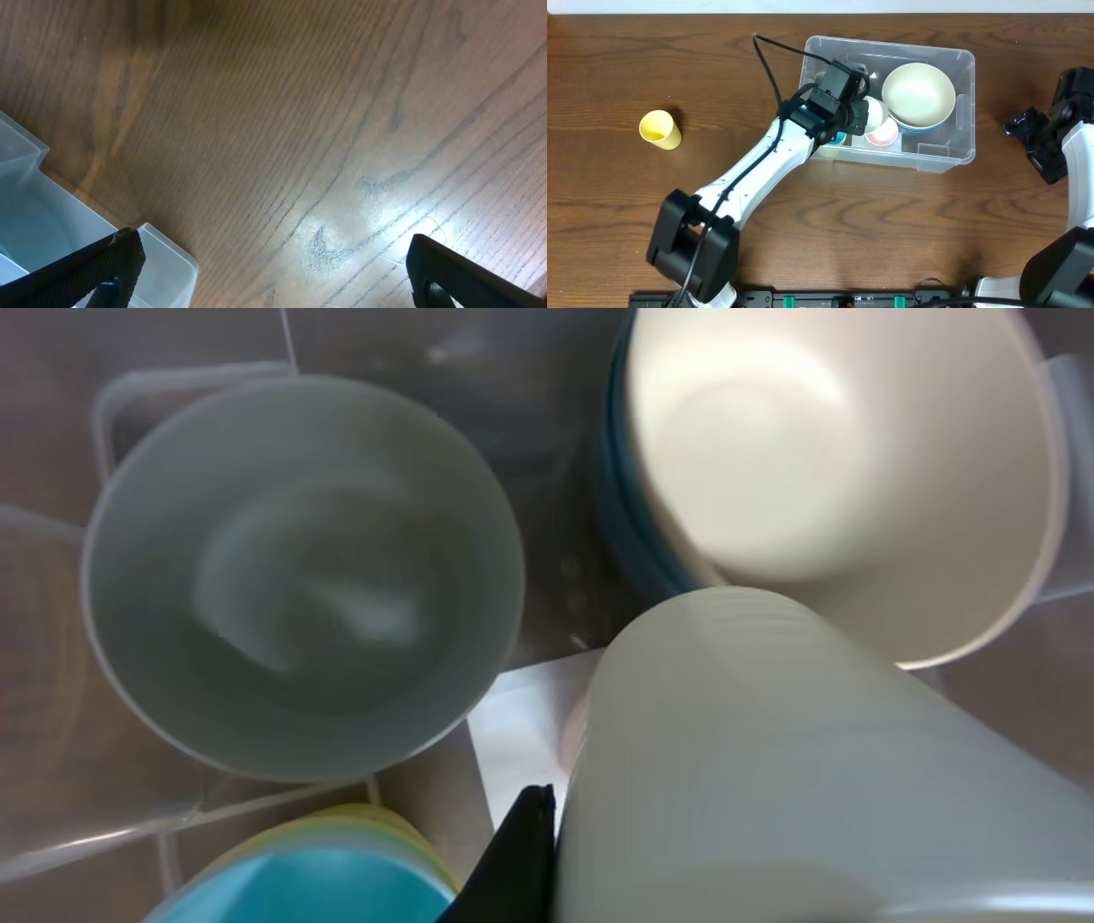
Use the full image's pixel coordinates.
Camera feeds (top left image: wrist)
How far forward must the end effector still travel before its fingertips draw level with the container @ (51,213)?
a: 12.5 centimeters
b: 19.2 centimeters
a: 12.5 centimeters
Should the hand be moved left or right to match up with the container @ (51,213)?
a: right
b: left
b: left
